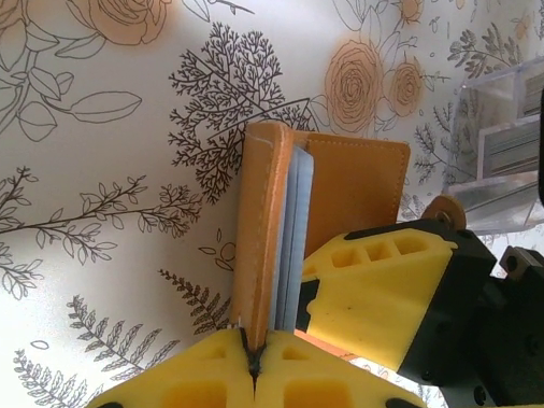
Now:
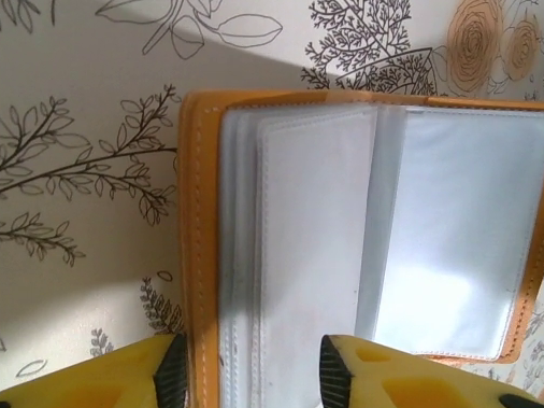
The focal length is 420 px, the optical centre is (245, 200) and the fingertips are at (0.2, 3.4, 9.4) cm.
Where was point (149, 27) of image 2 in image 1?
out of view
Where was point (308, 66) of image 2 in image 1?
[174, 130]
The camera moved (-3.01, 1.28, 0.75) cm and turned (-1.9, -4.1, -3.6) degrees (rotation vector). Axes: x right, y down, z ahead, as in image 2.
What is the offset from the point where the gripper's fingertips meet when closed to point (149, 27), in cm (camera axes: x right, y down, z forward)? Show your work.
Match in image 1: out of view, so can't triangulate
Depth by eye: about 9.6 cm
Right of the camera = (x - centre x) * depth / focal length = (149 - 245) * 9.6 / 420 = -2.2 cm
Down from the camera = (y - centre y) * depth / focal length = (27 - 200) * 9.6 / 420 = -4.0 cm
From the fingertips = (right, down, depth) - fingertips = (-2.2, -4.0, 9.6) - (0.2, 3.4, 9.4) = (-2.4, -7.4, 0.2) cm
Would the fingertips close on that exact spot? no
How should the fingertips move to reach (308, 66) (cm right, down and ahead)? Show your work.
Match in image 1: (174, 130)
Lens distortion: small
With the camera's turn undone = (174, 130) rotated by (1.9, 4.1, 3.6) degrees = (209, 113)
Disparity in x = 209 - 308 = -99 px
Pixels from centre = 209 - 245 = -36 px
Depth = (focal length * move right - pixels from centre * move ahead) / disparity = (420 * (-3.01) - (-36) * 0.75) / (-99) = (-1264.2 - (-27)) / (-99) = -1237.2 / (-99) = 12.5 cm
Right of the camera = (x - centre x) * depth / focal length = (308 - 245) * 12.5 / 420 = 1.9 cm
Down from the camera = (y - centre y) * depth / focal length = (66 - 200) * 12.5 / 420 = -4.0 cm
From the fingertips = (right, down, depth) - fingertips = (1.9, -4.0, 12.5) - (0.2, 3.4, 9.4) = (1.7, -7.4, 3.1) cm
Would the fingertips close on that exact spot? no
